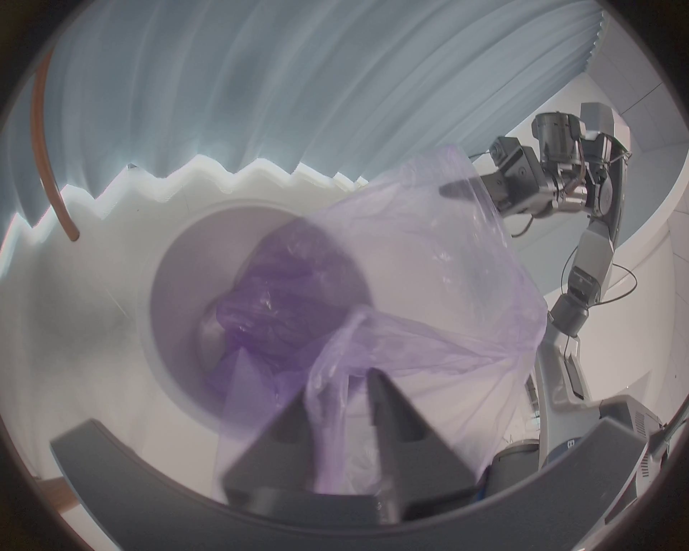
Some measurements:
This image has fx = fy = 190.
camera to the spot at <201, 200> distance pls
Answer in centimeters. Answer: That's 38.3 centimeters.
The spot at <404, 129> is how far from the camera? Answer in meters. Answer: Depth: 0.705 meters.
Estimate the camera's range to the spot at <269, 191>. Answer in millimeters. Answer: It's about 552 millimeters away.
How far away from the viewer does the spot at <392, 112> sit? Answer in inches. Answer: 23.1 inches from the camera.
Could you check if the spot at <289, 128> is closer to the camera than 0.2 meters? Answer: No
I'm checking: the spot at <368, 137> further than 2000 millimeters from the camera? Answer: No
